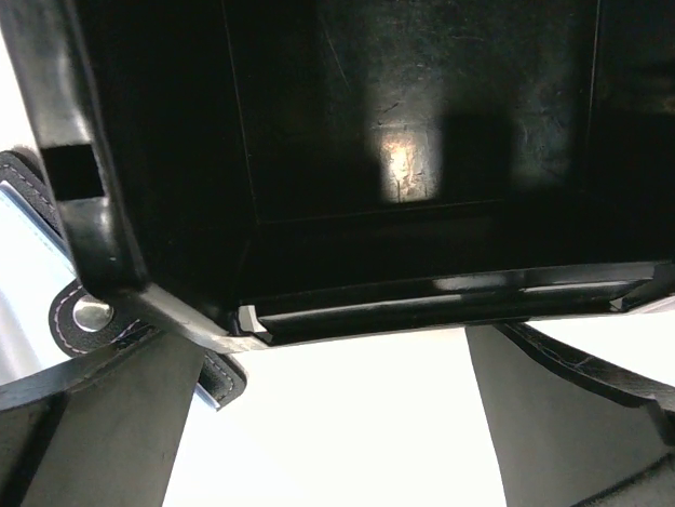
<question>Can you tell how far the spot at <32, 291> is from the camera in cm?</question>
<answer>13.8</answer>
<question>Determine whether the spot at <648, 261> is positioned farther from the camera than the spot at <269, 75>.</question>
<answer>No.</answer>
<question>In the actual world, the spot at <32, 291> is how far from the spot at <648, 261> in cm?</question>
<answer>16.0</answer>
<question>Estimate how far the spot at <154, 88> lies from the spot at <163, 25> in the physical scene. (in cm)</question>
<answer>1.4</answer>
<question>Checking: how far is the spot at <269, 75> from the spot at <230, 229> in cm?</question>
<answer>4.3</answer>
